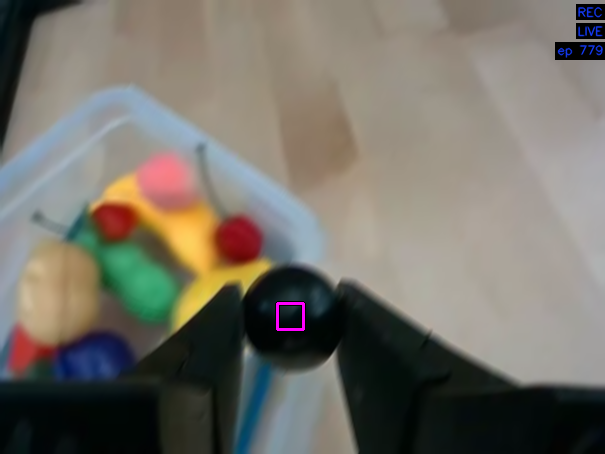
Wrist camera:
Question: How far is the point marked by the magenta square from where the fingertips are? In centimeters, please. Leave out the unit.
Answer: 2.2

